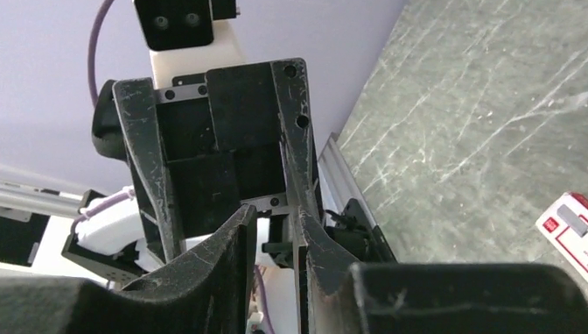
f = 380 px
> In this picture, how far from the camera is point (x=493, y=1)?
44.7 cm
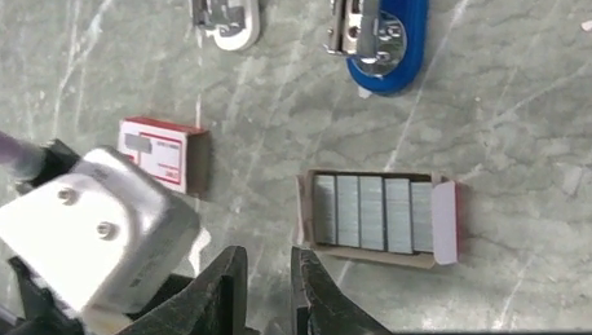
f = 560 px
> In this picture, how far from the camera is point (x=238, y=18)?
30.1 cm
